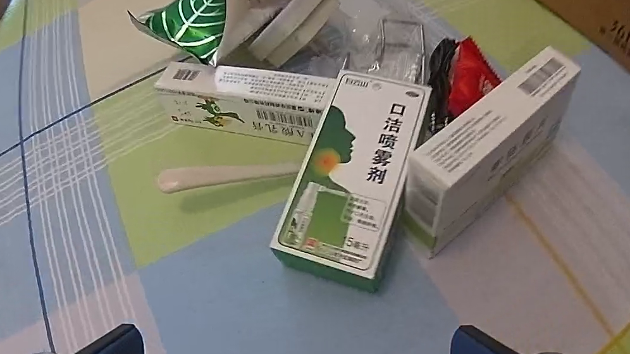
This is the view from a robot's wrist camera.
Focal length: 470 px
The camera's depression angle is 56°.
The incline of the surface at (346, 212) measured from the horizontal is 9°.
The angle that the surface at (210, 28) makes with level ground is 23°.
